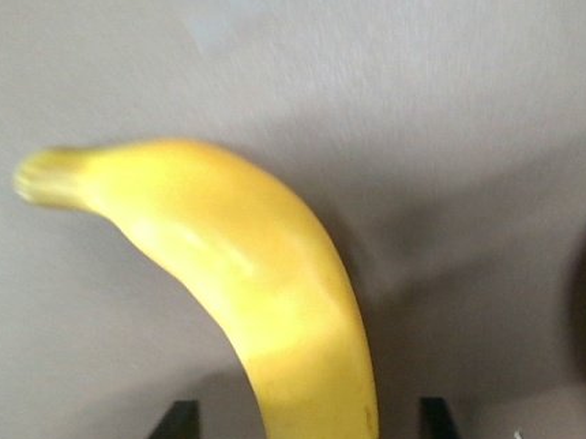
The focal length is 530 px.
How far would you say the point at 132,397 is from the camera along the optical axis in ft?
0.59

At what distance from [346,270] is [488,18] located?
0.09m

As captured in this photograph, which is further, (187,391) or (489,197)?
(187,391)

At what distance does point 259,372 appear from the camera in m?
0.14

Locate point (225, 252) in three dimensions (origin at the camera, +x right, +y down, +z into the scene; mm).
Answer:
(-17, 9, 141)

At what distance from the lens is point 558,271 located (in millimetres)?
158

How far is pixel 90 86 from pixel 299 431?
0.382 ft

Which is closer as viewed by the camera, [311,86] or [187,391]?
[311,86]

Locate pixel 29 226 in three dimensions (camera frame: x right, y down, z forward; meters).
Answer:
(-0.082, 0.002, 0.173)

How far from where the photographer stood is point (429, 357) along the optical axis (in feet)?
0.55

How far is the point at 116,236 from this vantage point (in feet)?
0.56

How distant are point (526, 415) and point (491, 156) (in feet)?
0.28

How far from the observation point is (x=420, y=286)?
0.16m

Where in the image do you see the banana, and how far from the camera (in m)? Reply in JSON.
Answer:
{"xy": [271, 326], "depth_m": 0.141}

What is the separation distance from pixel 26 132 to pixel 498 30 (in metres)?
0.14

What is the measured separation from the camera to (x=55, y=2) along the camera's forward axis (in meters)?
0.16

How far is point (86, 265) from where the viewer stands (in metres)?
0.17
